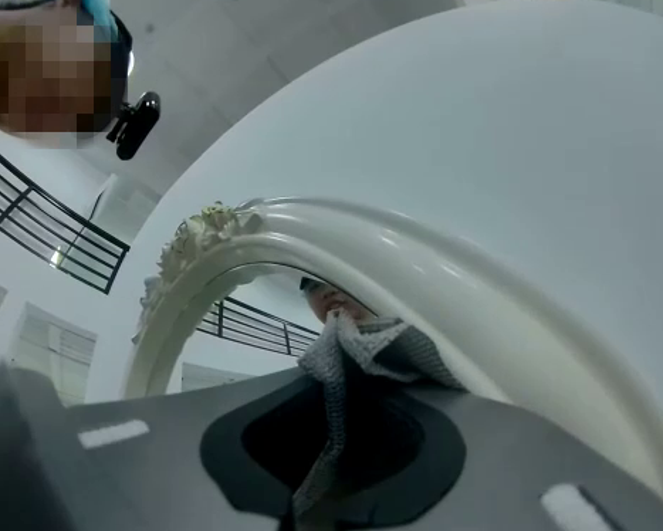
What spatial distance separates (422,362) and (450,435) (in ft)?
0.120

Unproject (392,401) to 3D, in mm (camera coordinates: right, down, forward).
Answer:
(22, 50, 69)

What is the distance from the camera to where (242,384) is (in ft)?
0.251

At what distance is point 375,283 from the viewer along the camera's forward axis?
9.2cm

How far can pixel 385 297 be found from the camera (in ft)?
0.283

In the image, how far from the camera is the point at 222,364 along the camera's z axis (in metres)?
2.742

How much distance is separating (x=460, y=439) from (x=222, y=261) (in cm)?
23.6

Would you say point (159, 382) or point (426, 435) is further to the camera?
point (159, 382)

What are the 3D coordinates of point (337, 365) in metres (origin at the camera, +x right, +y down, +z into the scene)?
(0.002, 0.043, 0.088)

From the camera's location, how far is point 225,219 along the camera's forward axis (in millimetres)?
201

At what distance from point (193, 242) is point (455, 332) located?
26.1cm

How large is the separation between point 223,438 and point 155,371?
1.087 ft

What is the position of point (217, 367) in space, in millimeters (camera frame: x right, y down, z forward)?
(-1585, 1411, 2671)

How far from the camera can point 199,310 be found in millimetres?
266

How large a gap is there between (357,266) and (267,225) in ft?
0.313

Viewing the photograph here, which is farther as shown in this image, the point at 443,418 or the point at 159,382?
the point at 159,382

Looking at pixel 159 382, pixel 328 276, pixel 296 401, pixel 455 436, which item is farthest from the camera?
pixel 159 382

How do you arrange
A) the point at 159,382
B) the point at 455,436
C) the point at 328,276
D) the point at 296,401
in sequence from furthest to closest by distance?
the point at 159,382 > the point at 328,276 > the point at 296,401 > the point at 455,436

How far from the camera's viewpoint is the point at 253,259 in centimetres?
19.5

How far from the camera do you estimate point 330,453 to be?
8.7 centimetres

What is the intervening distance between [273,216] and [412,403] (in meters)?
0.152

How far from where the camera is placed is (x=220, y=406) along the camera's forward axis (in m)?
0.060

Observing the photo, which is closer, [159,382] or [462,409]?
[462,409]
